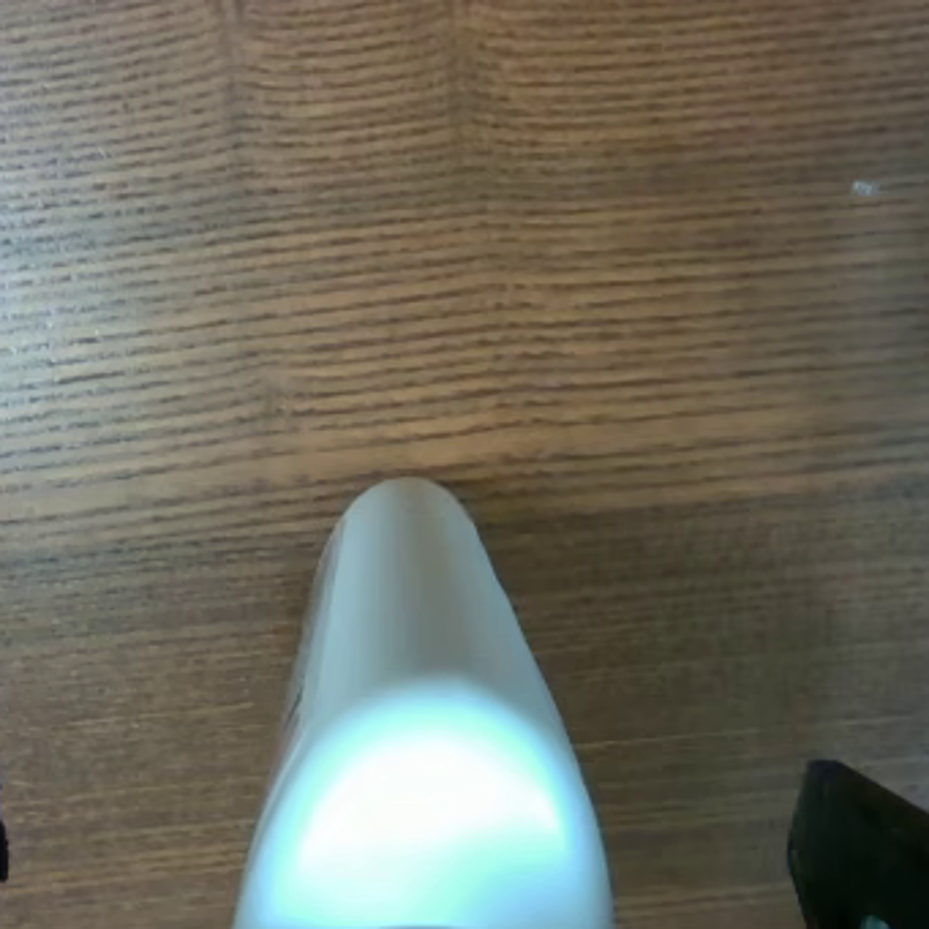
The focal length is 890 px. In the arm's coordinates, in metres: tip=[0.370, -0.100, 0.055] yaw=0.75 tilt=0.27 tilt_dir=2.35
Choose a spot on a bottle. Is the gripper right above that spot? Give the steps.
Bottle: pixel (415, 736)
Where the gripper would land: (399, 613)
Gap right in the picture ≈ 0.002 m
Gap up in the picture ≈ 0.021 m, after correcting for the viewing angle (in raw pixels, the point is below the landing spot)
Picture right, in the arm's axes = (cos(yaw), sin(yaw)) = (cos(0.75), sin(0.75)) = (0.732, 0.682)
Picture up, in the arm's axes = (-sin(yaw), cos(yaw)) = (-0.682, 0.732)
Move = gap right × picture right + gap up × picture up = 0.002 × (0.732, 0.682) + 0.021 × (-0.682, 0.732) = (-0.013, 0.017) m
New position = tip + move = (0.370, -0.100) + (-0.013, 0.017) = (0.357, -0.083) m
Length of the move = √((-0.013)² + 0.017²) = 0.021 m
Lined up (within 0.02 m)? 0.021 ≥ 0.02, so no
